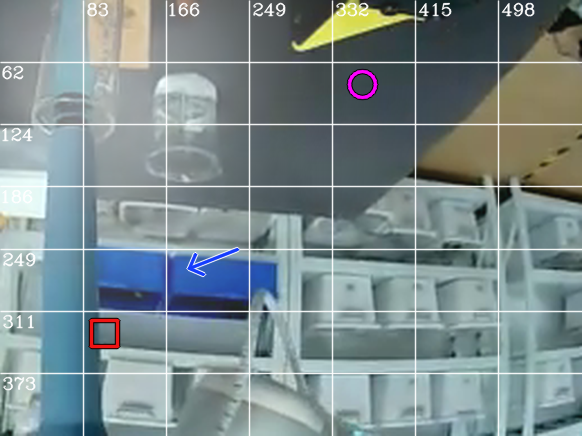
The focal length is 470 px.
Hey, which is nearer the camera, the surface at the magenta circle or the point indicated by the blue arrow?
the surface at the magenta circle
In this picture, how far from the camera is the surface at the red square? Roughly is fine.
2.1 metres
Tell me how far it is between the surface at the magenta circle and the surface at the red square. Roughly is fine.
2.0 metres
